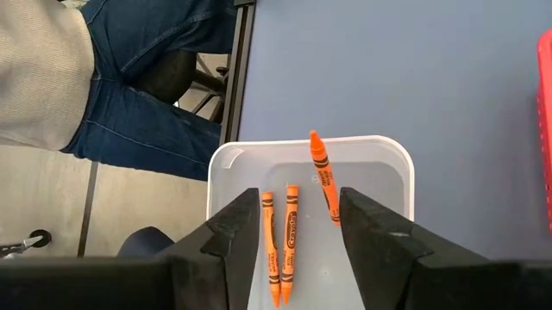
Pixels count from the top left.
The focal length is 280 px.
[request] The orange crayon at <319, 154>: lateral and vertical shift needed to align the TCP, in centimetres?
[reply] 1.4 cm to the right, 0.2 cm up.
[request] Forward distance along the gripper's axis, fingertips to the orange crayon at <319, 154>, in centimetres?
[reply] Approx. 4.5 cm.
